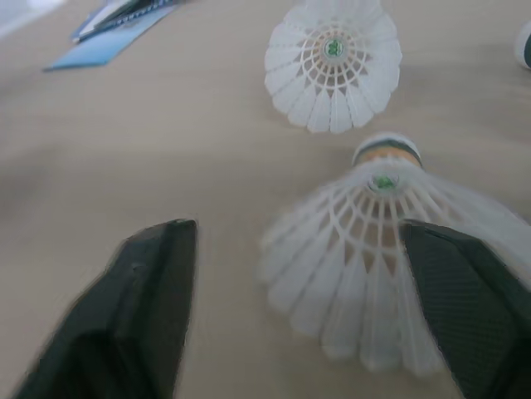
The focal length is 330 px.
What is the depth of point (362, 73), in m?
0.15
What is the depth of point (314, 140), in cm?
16.1
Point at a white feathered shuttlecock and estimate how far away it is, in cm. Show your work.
Pixel: (334, 54)
Edges: (265, 66), (398, 66)
Span in the image = 398 - 265 = 133 px
Real span ≈ 6.5 cm
Depth = focal length × real span / span in the image = 330 × 6.5 / 133 = 16.1 cm
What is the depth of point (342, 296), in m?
0.11
